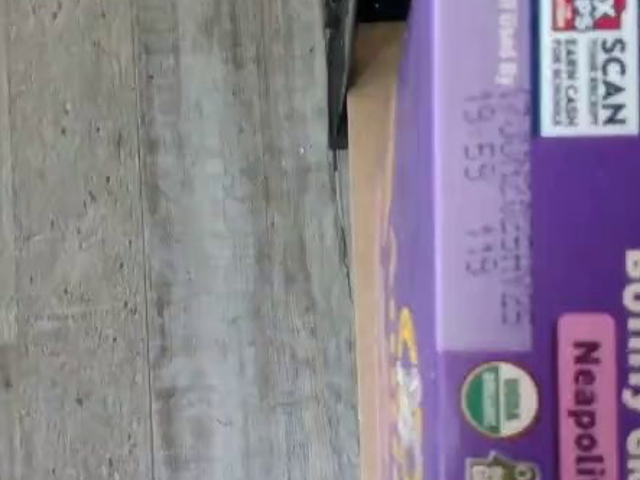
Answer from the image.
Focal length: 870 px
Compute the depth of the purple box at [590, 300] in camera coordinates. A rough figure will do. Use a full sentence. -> The camera depth at the purple box at [590, 300] is 113 millimetres.
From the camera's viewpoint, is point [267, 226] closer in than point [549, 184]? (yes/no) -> No.
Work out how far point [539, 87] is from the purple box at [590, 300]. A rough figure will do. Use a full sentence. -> The distance from point [539, 87] to the purple box at [590, 300] is 28 millimetres.
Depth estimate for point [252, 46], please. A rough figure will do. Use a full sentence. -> Point [252, 46] is at a depth of 398 millimetres.
